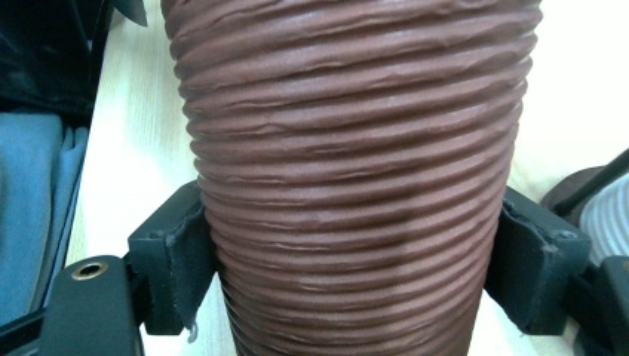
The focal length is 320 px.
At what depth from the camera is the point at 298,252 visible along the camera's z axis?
57 mm

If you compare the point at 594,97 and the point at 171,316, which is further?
the point at 594,97

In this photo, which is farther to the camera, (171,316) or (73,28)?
(73,28)

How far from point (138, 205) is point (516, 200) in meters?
0.21

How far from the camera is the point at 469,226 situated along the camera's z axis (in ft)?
0.19

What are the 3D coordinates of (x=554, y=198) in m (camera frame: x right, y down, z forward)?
(0.135, 0.011, 0.179)

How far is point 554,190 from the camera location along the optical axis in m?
0.18

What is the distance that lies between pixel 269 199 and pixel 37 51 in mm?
357

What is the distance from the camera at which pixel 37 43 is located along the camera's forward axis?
0.29 m

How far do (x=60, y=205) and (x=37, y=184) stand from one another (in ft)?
0.06

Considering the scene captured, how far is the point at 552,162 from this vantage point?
0.20 meters

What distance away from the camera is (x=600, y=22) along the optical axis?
264 millimetres

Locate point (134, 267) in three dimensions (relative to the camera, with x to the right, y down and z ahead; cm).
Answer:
(-3.6, 1.8, 6.5)

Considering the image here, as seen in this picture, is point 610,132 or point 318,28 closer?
point 318,28

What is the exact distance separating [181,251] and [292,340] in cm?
2.9

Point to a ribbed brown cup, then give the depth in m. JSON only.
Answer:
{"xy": [356, 165], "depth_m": 0.050}

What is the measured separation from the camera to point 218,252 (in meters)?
0.07

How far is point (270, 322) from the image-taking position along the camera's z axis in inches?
2.57
